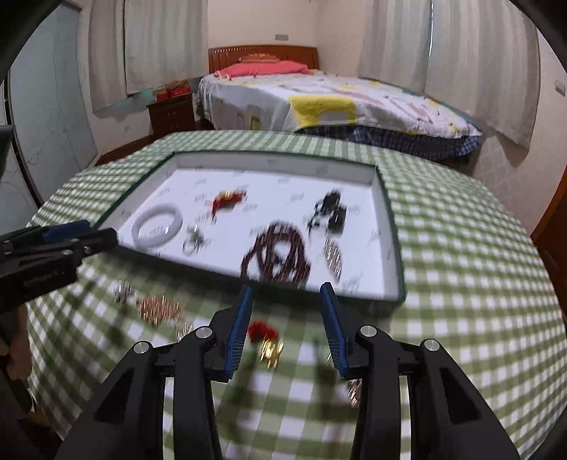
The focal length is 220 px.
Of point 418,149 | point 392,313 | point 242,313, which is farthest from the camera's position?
point 418,149

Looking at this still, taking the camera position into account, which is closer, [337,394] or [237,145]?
[337,394]

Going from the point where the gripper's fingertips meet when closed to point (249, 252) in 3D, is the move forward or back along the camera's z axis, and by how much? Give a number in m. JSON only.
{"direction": "forward", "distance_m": 0.074}

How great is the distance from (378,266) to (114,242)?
9.43 inches

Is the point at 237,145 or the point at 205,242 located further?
the point at 237,145

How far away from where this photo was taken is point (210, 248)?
0.691 feet

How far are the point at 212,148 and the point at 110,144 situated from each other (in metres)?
2.419

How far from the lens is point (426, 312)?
0.157 meters

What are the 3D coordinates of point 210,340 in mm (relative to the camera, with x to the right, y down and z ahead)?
(-29, 39, 72)

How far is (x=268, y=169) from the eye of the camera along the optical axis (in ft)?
1.026

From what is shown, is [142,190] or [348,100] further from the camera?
[348,100]

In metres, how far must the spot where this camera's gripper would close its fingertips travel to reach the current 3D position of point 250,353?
0.056

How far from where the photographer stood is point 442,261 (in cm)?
19.7

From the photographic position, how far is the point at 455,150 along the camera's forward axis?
3.013ft

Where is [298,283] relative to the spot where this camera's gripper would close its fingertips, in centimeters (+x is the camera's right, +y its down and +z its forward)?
(0.9, 0.3, 5.0)

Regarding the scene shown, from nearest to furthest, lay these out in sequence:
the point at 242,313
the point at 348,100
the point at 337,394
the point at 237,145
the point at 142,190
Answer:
the point at 242,313
the point at 337,394
the point at 142,190
the point at 237,145
the point at 348,100

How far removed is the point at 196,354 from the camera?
0.207 feet

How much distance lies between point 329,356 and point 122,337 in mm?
177

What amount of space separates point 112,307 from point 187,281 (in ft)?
0.297

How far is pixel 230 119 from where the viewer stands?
0.977m

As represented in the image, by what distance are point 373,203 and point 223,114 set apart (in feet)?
3.807

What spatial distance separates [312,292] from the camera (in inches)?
5.54

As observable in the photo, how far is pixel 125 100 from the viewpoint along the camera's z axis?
149.4 centimetres

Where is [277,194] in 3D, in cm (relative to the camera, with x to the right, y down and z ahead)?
(-1.1, -5.5, 27.6)

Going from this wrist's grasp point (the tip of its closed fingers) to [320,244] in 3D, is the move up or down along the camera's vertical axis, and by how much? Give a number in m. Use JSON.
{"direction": "up", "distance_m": 0.029}

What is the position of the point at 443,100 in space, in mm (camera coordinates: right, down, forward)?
(1152, -997, 1031)

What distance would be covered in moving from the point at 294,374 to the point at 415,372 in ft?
0.304
